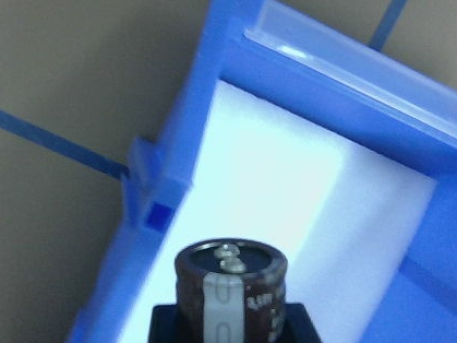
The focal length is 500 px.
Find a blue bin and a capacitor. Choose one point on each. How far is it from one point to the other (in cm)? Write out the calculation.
Blue bin: pixel (455, 314), depth ≈ 30.5 cm
Capacitor: pixel (229, 288), depth ≈ 12.5 cm
Offset in the image plane ≈ 16.4 cm
Depth offset = 30.5 - 12.5 = 18.0 cm
Straight-line distance = √(offset in the image plane² + depth offset²) = √(16.4² + 18.0²) = 24.4 cm
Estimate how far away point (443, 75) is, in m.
0.349
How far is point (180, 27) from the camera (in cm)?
31.4
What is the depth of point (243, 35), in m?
0.270
